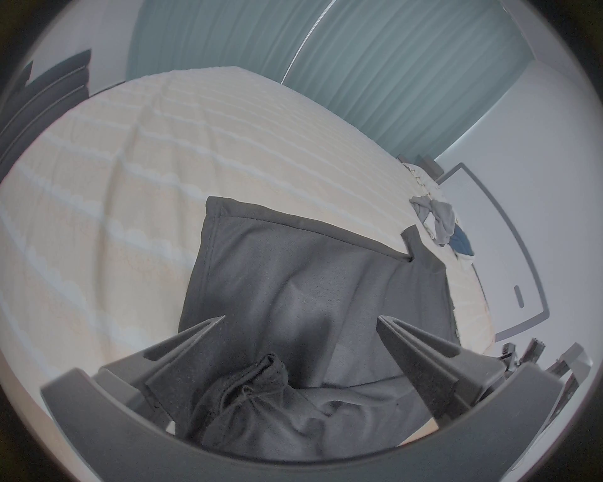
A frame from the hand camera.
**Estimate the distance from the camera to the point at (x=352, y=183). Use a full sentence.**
The point at (x=352, y=183) sits 37.0 centimeters from the camera.

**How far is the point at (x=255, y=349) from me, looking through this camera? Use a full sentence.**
The photo places the point at (x=255, y=349) at a depth of 11.0 centimeters.

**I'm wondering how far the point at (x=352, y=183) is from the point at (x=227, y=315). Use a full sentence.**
The real-world distance between the point at (x=227, y=315) and the point at (x=352, y=183) is approximately 37.1 centimeters.

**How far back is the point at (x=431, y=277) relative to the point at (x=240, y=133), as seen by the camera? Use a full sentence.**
The point at (x=431, y=277) is more remote from the camera than the point at (x=240, y=133) by 6.5 centimeters.

